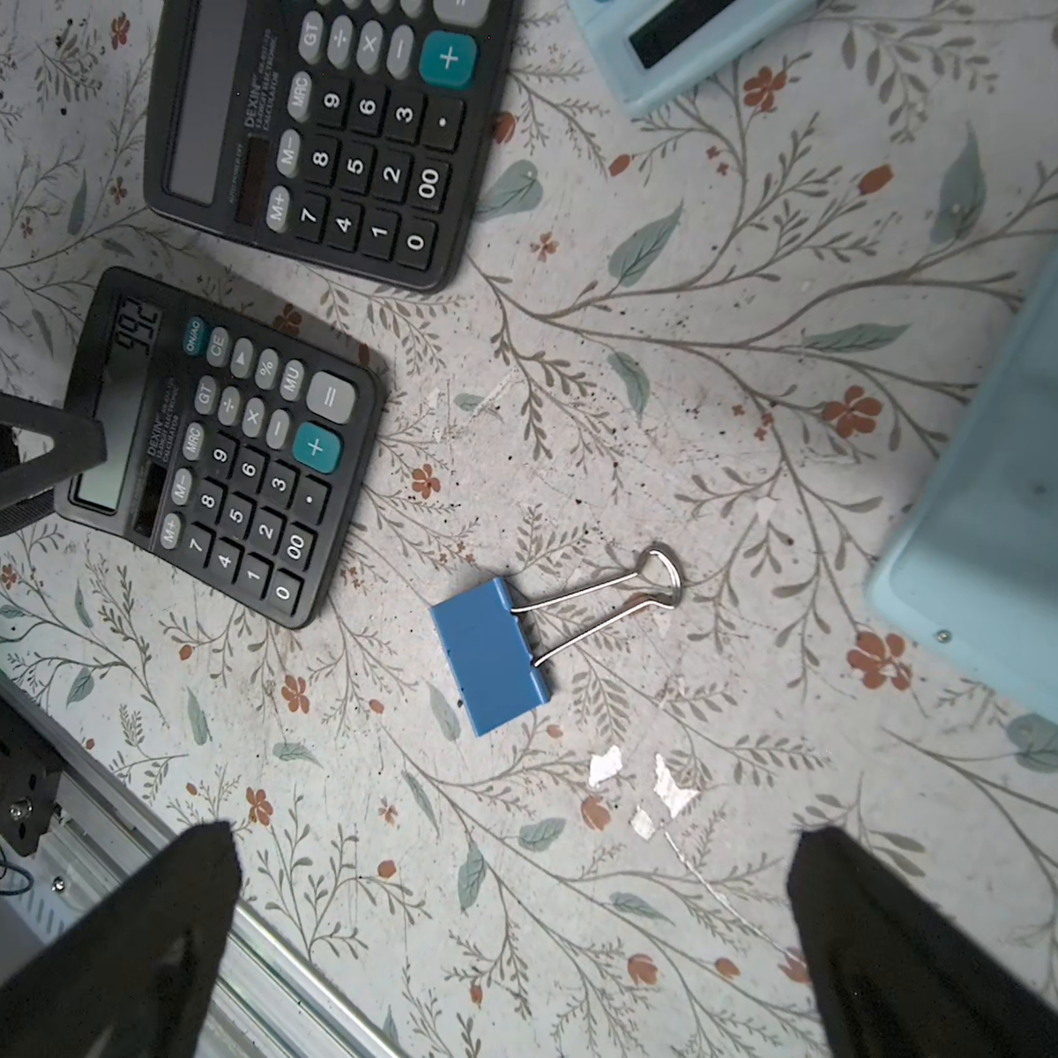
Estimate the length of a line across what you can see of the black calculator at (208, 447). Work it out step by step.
Real span ≈ 12.2 cm
Edges: (162, 556), (261, 323)
Span in pixels = sqrt((261 - 162)^2 + (556 - 323)^2) = 253 px
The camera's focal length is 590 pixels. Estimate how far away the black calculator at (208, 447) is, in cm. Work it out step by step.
Depth = focal length * real span / span in pixels = 590 * 12.2 / 253 = 28.5 cm
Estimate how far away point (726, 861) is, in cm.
21.7
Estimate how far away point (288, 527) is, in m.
0.28
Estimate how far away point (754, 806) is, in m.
0.21
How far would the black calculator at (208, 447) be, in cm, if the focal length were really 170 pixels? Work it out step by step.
Depth = focal length * real span / span in pixels = 170 * 12.2 / 253 = 8.2 cm
